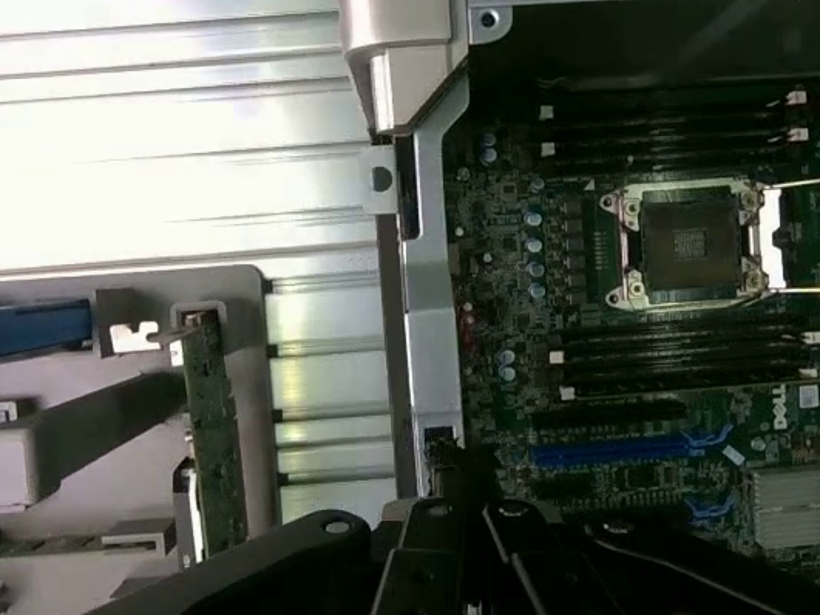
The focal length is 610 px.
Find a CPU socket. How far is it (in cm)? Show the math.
Position in the image: (689, 234)
Edges: (619, 248), (758, 240)
Size in the image = sqrt((758 - 619)^2 + (248 - 240)^2) = 139 px
True size: about 8.1 cm
Depth = focal length * true size / size in the image = 610 * 8.1 / 139 = 35.5 cm
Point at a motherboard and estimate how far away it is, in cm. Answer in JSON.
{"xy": [686, 265], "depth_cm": 35.1}
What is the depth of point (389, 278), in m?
0.351
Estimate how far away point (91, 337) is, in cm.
32.6
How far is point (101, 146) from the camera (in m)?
0.365
